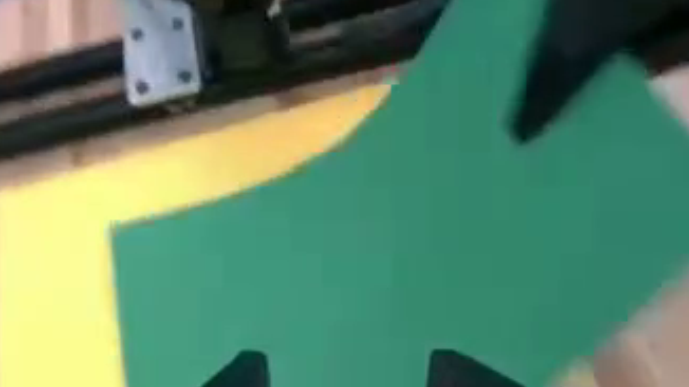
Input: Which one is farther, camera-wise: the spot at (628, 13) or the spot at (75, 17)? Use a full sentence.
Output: Of the spot at (628, 13) and the spot at (75, 17), the one with the larger depth is the spot at (75, 17).
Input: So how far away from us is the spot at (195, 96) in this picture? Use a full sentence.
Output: In camera coordinates, the spot at (195, 96) has a depth of 0.471 m.
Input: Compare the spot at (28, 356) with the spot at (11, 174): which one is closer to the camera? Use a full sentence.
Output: Between the spot at (28, 356) and the spot at (11, 174), the one closer to the camera is the spot at (28, 356).
